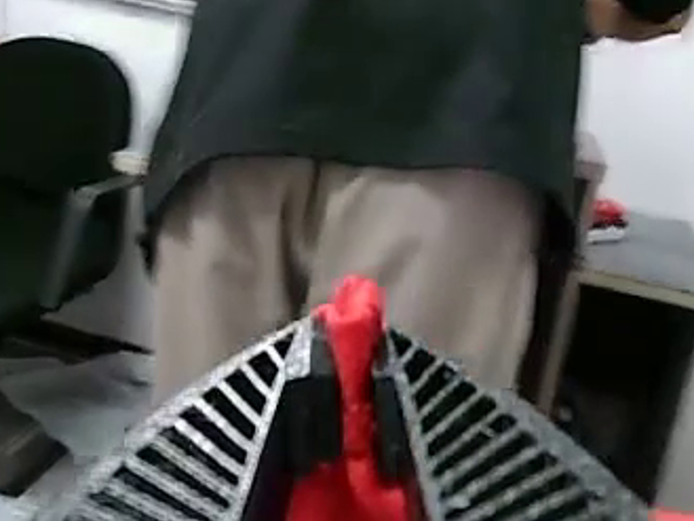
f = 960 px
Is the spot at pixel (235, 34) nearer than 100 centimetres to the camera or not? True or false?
true
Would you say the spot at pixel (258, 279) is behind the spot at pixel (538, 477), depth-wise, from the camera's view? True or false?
true
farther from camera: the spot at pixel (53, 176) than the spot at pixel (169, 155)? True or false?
true
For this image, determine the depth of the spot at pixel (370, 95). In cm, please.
approx. 78.1 centimetres
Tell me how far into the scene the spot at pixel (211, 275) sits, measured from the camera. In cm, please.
approx. 83.4 centimetres
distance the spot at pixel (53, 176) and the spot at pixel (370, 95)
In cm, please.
approx. 144.8 centimetres
